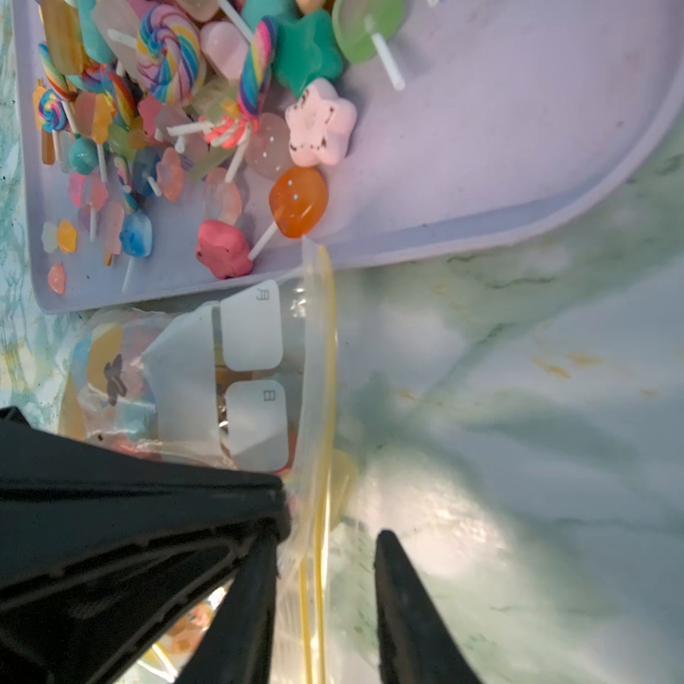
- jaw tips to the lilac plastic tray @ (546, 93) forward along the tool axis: 4.4 cm
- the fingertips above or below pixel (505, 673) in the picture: above
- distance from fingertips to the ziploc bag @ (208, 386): 5.8 cm
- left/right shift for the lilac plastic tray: right by 5.4 cm
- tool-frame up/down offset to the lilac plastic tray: up by 9.5 cm
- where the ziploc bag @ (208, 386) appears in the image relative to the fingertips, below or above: above
